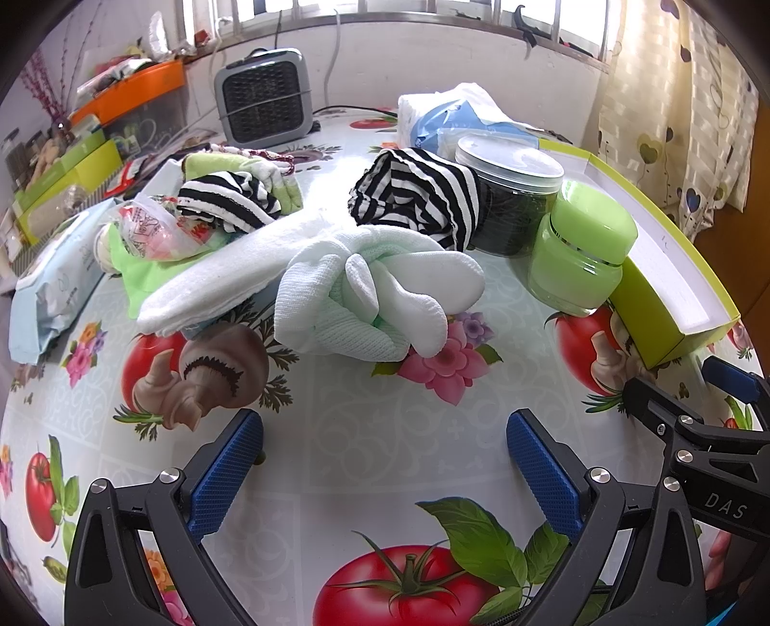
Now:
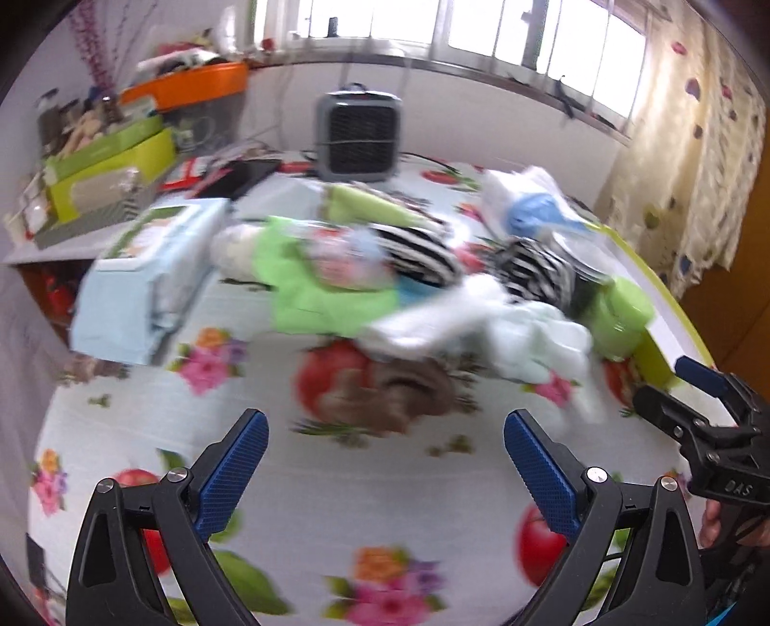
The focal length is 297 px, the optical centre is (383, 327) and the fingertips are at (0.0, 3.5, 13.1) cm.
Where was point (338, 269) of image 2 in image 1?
[145, 243]
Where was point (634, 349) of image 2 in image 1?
[611, 294]
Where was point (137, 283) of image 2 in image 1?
[33, 295]
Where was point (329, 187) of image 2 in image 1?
[187, 157]
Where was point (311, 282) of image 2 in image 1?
[153, 263]
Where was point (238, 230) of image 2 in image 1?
[106, 227]
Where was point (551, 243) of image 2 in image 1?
[457, 154]
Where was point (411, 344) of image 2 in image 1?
[155, 316]
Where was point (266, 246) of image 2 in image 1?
[114, 237]
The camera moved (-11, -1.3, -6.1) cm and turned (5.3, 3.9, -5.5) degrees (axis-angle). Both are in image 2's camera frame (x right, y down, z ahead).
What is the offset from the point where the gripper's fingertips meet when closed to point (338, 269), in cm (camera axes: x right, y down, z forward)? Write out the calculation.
Same point in image 1: (145, 243)
Lens distortion: too large to triangulate
Depth: about 17.7 cm
Right of the camera = (x - centre x) * depth / focal length = (338 - 383) * 17.7 / 297 = -2.7 cm
Down from the camera = (y - centre y) * depth / focal length = (269 - 327) * 17.7 / 297 = -3.5 cm
Offset = (right, down, depth) - fingertips = (-2.7, -3.5, 17.7) - (0.0, 3.5, 13.1) = (-2.7, -7.0, 4.6) cm
Between the fingers? no
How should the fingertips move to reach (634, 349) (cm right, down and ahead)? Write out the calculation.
Same point in image 1: (611, 294)
Lens distortion: too large to triangulate
Depth: about 19.7 cm
Right of the camera: about 22.7 cm
Down from the camera: about 2.0 cm
Offset = (right, down, depth) - fingertips = (22.7, 2.0, 19.7) - (0.0, 3.5, 13.1) = (22.7, -1.5, 6.6) cm
Between the fingers? no
